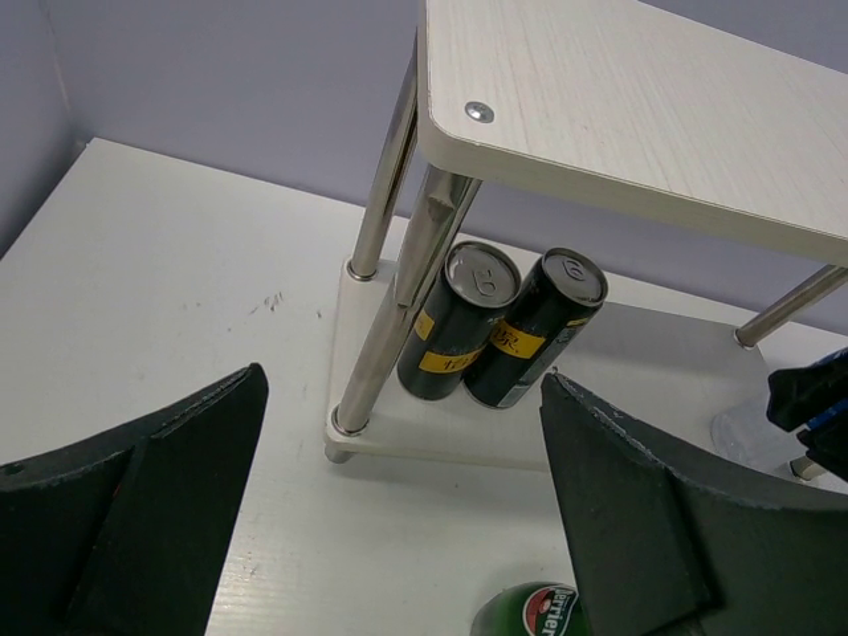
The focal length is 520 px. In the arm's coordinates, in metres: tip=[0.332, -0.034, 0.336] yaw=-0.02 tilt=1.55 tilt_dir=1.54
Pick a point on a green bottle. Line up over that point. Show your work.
Green bottle: pixel (531, 608)
Spot straight below the gripper: (291, 593)
Error right in the image ≈ 0.149 m
Error up in the image ≈ -0.017 m
Image right, in the arm's axes = (cos(yaw), sin(yaw)) = (cos(-0.02), sin(-0.02)) = (1.000, -0.020)
Image up, in the arm's axes = (-sin(yaw), cos(yaw)) = (0.020, 1.000)
Move = error right * image right + error up * image up = 0.149 * (1.000, -0.020) + (-0.017) * (0.020, 1.000) = (0.149, -0.020) m
Target = tip + move = (0.332, -0.034) + (0.149, -0.020) = (0.481, -0.054) m
Distance to move = sqrt(0.149^2 + (-0.020)^2) = 0.150 m
Lined up before moving (within 0.02 m)? 0.150 >= 0.02, so no
